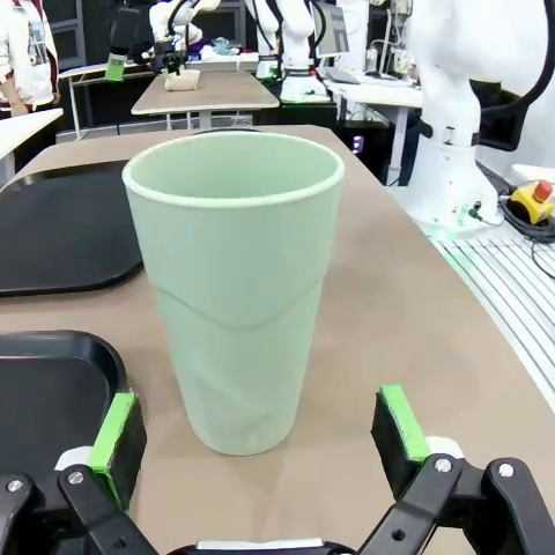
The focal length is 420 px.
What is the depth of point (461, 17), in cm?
52.0
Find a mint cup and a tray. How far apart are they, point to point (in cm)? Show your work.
Mint cup: at (234, 208), depth ≈ 12.4 cm
Tray: at (57, 231), depth ≈ 44.2 cm
Gap in the image plane ≈ 22.7 cm
Depth gap = 44.2 − 12.4 = 31.8 cm
Total distance = √(gap in the image plane² + depth gap²) = √(22.7² + 31.8²) = 39.1 cm
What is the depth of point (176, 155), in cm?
18.5
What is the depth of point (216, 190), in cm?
20.5
